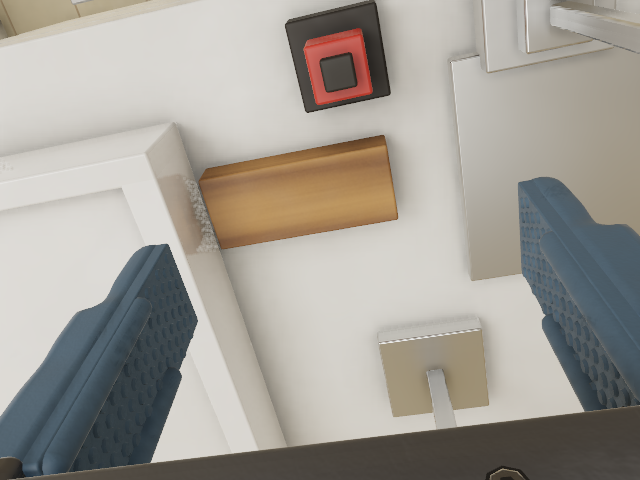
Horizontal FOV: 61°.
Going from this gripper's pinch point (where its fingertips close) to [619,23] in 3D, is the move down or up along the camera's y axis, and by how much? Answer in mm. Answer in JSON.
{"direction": "up", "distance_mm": 98}

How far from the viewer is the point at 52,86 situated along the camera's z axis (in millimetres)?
397

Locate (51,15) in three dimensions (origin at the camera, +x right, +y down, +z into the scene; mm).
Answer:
(-601, -502, 1221)

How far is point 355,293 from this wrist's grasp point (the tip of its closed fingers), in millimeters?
324

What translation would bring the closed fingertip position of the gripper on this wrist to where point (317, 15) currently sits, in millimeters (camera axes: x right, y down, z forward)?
(-9, -148, 195)

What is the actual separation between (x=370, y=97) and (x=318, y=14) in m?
0.063

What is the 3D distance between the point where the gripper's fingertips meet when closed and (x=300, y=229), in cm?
26.4

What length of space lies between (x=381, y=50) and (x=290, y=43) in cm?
5.9

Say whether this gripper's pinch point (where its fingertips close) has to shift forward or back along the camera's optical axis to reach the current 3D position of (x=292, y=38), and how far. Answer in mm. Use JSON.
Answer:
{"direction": "forward", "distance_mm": 200}

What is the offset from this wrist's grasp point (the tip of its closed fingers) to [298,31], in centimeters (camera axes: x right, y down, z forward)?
(-2.1, -13.9, 19.8)

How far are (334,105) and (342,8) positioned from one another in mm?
61

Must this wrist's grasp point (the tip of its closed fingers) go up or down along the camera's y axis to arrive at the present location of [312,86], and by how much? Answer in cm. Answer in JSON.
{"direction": "up", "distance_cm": 9.9}

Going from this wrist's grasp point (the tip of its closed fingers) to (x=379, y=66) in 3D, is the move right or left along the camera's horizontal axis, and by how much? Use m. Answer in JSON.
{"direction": "right", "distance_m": 0.032}

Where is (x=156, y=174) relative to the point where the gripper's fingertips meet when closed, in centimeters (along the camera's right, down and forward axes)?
(-11.3, -4.7, 20.1)

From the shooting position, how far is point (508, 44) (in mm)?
345

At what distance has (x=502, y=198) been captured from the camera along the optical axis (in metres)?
0.412

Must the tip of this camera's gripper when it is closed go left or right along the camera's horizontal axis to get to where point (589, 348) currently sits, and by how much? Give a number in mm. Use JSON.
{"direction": "right", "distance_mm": 45}

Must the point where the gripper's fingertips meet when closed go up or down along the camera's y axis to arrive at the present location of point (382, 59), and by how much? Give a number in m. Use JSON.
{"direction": "up", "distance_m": 0.123}

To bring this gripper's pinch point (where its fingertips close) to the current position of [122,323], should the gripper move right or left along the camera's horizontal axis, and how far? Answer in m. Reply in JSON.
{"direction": "left", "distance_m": 0.051}

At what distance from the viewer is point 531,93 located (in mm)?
374
